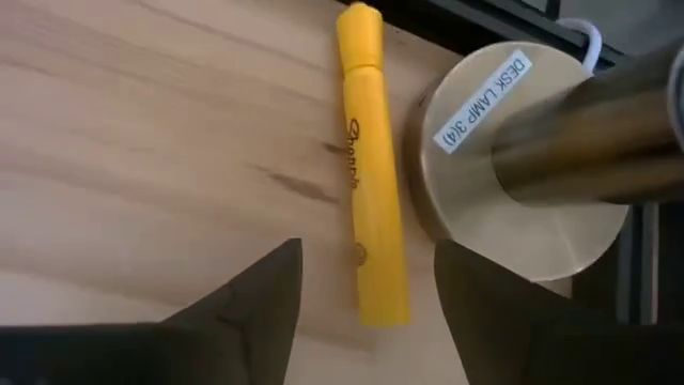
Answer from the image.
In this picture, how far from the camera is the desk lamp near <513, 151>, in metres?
Approx. 0.129 m.

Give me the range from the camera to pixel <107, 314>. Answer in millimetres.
Approx. 113 mm.

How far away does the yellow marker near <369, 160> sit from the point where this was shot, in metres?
Approx. 0.129 m.

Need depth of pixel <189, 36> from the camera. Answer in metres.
Approx. 0.137 m.

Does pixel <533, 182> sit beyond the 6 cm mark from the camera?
Yes.

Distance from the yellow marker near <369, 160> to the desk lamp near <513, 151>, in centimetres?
Approx. 5.4 cm.

